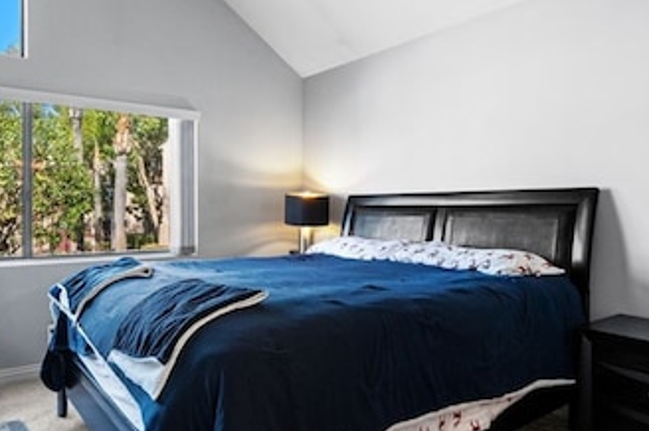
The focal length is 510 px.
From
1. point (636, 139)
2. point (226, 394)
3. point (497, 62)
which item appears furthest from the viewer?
point (497, 62)

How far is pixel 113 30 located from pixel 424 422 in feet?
12.3

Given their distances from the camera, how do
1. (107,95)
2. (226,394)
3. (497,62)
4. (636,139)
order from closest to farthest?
(226,394)
(636,139)
(497,62)
(107,95)

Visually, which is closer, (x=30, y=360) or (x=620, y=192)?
(x=620, y=192)

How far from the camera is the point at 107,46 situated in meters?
4.09

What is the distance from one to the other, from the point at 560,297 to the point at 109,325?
213cm

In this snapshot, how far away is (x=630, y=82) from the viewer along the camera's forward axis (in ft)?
9.05

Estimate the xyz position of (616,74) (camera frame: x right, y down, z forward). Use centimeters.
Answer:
(163, -79, 282)

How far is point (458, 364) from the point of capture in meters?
2.07

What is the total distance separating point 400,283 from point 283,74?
131 inches

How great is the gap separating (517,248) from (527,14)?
149 cm

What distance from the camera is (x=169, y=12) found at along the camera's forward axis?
441 cm

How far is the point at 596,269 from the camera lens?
2889mm

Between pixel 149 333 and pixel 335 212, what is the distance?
327 cm

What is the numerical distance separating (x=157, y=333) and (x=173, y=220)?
3081 mm

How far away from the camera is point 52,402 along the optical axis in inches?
127

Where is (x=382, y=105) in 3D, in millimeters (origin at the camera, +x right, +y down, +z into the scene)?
(502, -933, 4342)

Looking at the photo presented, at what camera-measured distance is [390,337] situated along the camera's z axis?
1.86 m

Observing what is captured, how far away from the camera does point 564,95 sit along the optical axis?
3061 millimetres

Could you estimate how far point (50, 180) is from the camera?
402cm

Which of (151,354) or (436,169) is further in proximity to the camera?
(436,169)

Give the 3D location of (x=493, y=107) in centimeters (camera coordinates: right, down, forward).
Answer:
(116, -73, 347)

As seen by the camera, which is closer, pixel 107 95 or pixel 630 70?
pixel 630 70
